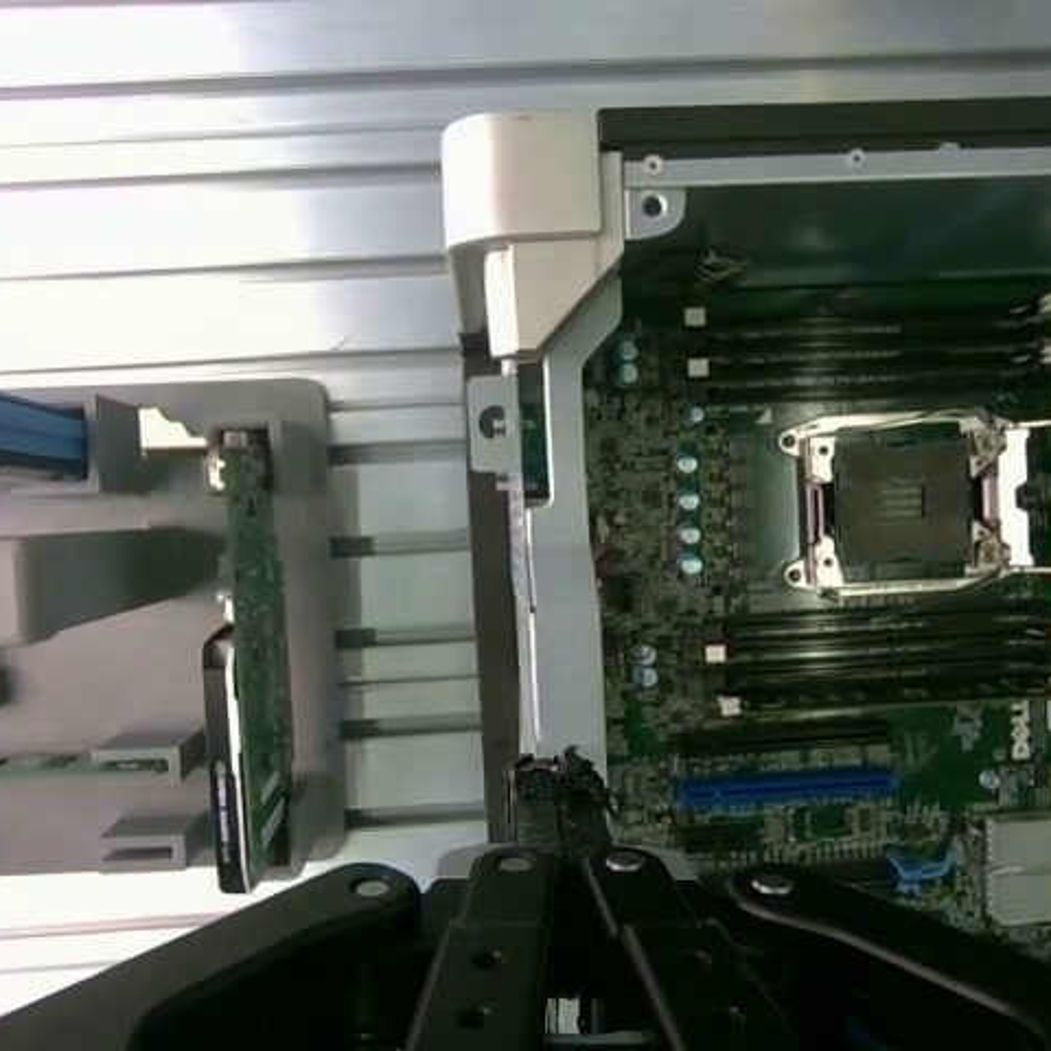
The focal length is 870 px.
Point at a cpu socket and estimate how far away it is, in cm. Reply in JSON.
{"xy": [901, 482], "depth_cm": 35.8}
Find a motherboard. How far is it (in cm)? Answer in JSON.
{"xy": [905, 535], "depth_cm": 35.9}
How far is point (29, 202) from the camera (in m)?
0.365
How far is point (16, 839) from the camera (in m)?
0.364
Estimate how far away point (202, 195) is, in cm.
36.6
